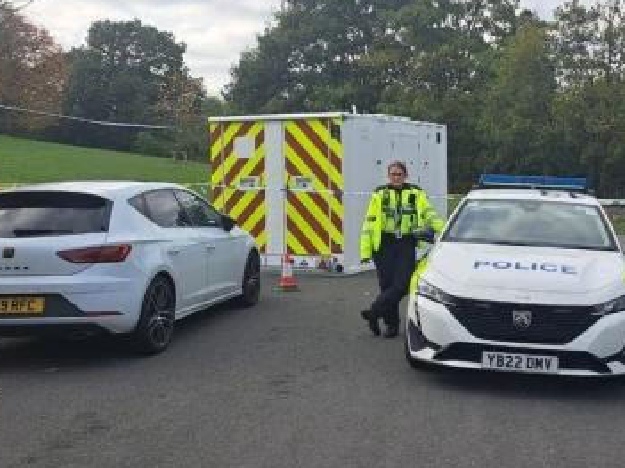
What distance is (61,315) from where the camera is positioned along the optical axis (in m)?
7.17

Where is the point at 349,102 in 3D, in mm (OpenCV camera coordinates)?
(1654, -5798, 38950)

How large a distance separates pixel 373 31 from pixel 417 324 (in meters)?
37.0

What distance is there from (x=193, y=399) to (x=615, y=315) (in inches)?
118

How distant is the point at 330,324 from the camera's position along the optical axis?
9256 millimetres

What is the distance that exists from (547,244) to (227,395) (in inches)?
115

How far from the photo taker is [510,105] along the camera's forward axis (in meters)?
28.2

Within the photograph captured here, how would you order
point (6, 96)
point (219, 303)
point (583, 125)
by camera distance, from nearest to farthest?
1. point (219, 303)
2. point (583, 125)
3. point (6, 96)

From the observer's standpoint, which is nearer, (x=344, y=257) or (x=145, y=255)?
(x=145, y=255)

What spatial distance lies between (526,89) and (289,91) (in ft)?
59.2

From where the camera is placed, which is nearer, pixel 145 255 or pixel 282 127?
pixel 145 255

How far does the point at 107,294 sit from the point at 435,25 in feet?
96.6

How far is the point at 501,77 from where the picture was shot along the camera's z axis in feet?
91.9

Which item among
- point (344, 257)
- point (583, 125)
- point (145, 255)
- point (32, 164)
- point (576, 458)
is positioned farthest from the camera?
point (32, 164)

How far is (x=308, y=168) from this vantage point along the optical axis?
13502 mm

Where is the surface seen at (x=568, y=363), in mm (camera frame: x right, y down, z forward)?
(1786, 911, 6063)

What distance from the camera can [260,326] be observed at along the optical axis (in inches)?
363

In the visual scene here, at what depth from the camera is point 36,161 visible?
116 ft

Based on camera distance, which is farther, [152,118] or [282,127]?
[152,118]

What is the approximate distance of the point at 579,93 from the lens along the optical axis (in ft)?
87.9

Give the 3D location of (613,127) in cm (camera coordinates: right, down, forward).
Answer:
(935, -332, 2667)

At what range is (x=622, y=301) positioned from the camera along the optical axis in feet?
20.2

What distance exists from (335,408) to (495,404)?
1.09 metres
